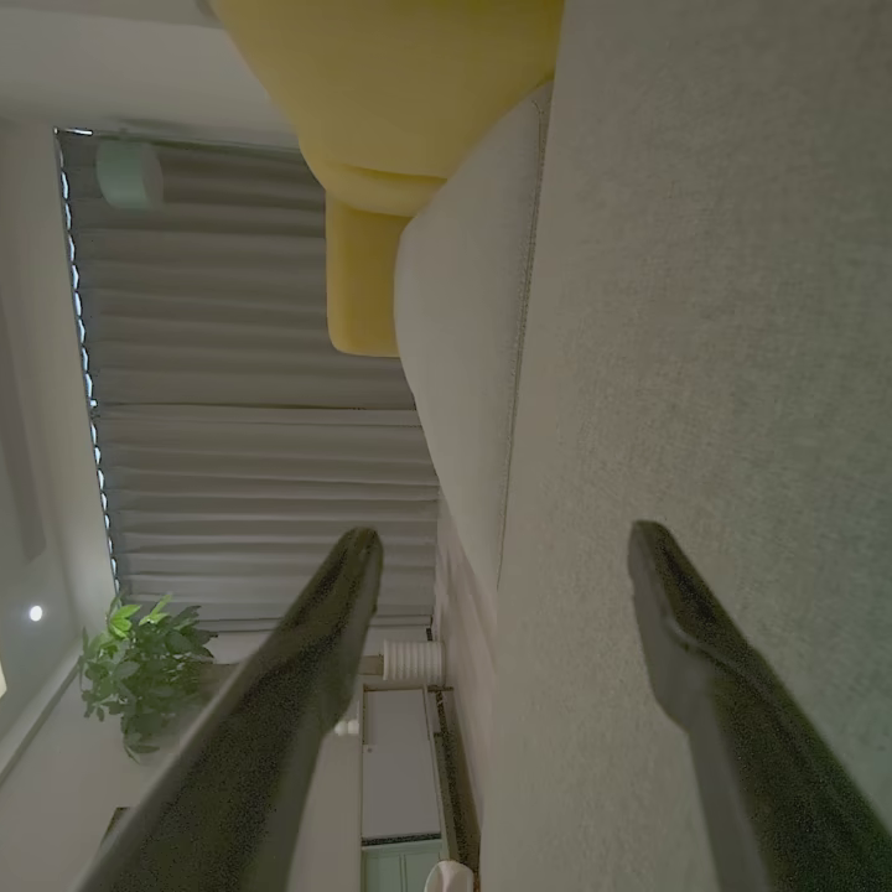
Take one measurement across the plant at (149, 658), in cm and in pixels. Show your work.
Physical size ≈ 74.1 cm
Edge pixels: (96, 715), (197, 609)
Size in pixels = √((197 - 96)² + (715 - 609)²) = 146 px
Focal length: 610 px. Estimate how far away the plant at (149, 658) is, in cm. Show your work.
Depth = focal length × physical size / size in pixels = 610 × 74.1 / 146 = 309.6 cm
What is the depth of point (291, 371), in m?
3.608
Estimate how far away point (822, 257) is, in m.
0.136
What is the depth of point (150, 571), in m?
3.901
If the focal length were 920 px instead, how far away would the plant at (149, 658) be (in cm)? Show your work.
Depth = focal length × physical size / size in pixels = 920 × 74.1 / 146 = 466.9 cm
